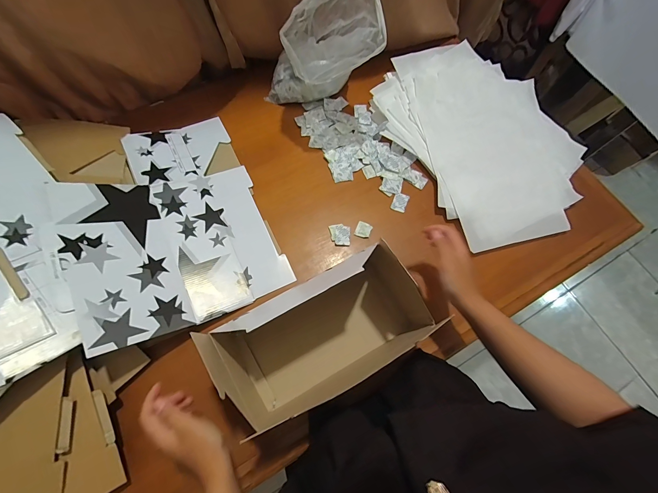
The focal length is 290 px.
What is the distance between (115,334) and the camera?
1.352ft

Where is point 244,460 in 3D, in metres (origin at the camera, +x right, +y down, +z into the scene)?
(-0.131, 0.330, 0.455)

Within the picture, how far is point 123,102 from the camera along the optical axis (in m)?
0.64

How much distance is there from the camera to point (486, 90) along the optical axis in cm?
65.1

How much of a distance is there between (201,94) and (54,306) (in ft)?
1.91

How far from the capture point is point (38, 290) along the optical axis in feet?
1.28

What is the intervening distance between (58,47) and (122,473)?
66.7cm

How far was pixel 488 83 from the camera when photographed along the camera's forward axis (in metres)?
0.66

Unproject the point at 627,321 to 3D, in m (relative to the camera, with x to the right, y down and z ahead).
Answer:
(1.261, 0.317, 1.247)

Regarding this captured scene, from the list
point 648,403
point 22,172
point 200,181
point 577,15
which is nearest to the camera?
point 22,172

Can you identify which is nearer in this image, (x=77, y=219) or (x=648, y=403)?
(x=77, y=219)

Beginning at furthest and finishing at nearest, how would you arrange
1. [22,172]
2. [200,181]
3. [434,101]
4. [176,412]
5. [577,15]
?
[577,15], [434,101], [200,181], [22,172], [176,412]

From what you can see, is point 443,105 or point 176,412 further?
point 443,105

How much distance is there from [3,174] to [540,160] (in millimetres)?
929

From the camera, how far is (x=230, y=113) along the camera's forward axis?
0.67 metres

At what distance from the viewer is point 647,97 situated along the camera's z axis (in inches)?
26.97

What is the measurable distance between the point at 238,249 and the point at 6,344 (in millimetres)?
316

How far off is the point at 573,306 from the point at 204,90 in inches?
63.03

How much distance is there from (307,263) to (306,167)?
211mm

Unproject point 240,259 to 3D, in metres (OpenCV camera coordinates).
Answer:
(-0.166, 0.025, 0.550)

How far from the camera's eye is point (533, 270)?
0.56 m

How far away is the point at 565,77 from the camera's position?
1144 millimetres

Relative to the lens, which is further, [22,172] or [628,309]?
[628,309]
